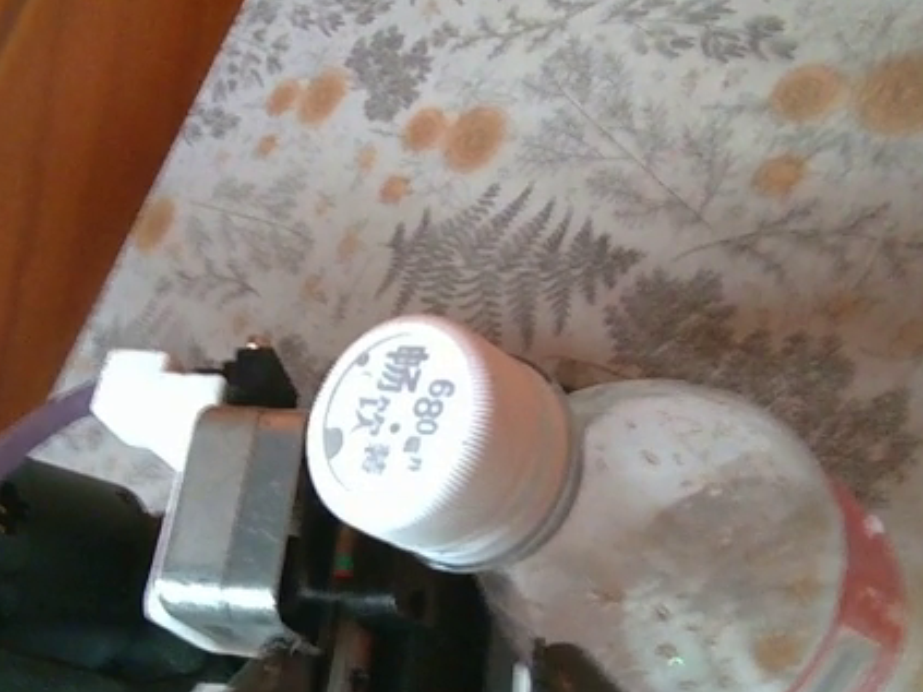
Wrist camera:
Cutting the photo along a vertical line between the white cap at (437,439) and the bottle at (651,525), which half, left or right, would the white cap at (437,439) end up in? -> Left.
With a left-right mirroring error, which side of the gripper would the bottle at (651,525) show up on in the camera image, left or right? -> Left.
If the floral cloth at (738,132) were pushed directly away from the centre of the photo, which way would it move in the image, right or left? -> Right.
